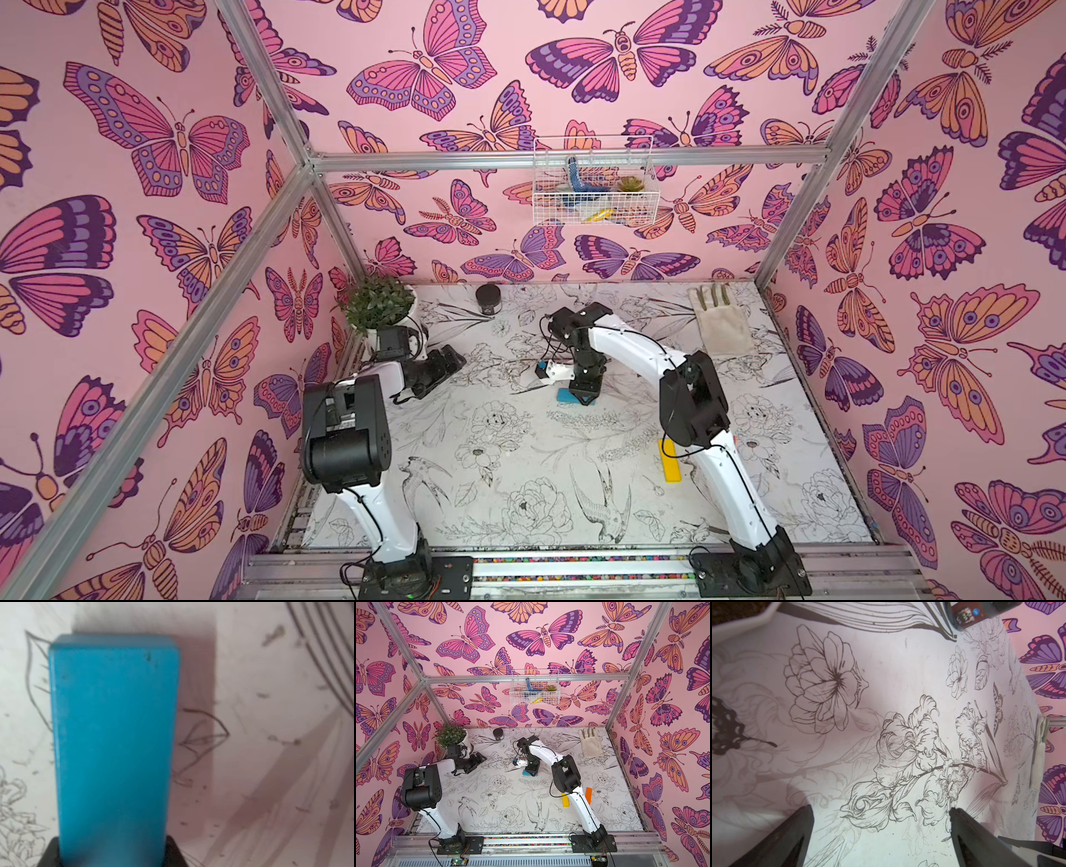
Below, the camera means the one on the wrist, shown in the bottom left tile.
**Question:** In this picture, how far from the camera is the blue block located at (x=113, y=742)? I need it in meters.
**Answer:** Looks like 0.073 m.

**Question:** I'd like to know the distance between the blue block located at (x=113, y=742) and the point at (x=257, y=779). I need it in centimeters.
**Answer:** ~5.8 cm

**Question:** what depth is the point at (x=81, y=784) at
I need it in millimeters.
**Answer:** About 76 mm.

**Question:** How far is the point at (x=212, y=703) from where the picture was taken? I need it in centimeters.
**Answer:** Its depth is about 9.0 cm.

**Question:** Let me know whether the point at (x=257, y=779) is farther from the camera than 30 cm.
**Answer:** nope

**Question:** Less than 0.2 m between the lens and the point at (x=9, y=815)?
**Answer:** yep

